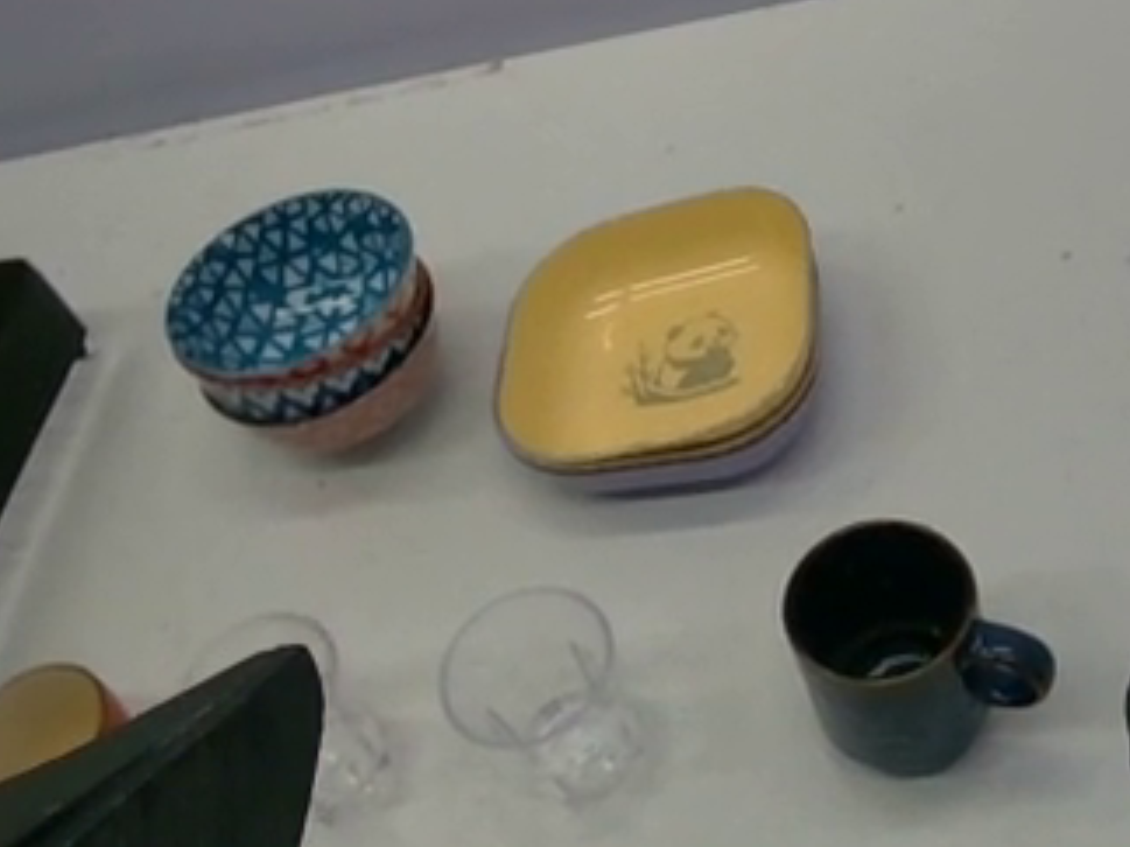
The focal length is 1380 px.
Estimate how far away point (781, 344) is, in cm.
60.0
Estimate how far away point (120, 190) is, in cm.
85.2
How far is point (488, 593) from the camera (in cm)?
59.0
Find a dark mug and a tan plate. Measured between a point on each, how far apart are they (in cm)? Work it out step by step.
Dark mug: at (893, 722), depth ≈ 45.7 cm
Tan plate: at (662, 330), depth ≈ 63.6 cm
Difference in the image plane ≈ 17.1 cm
Depth difference = 63.6 - 45.7 = 17.9 cm
Total distance = √(difference in the image plane² + depth difference²) = √(17.1² + 17.9²) = 24.8 cm
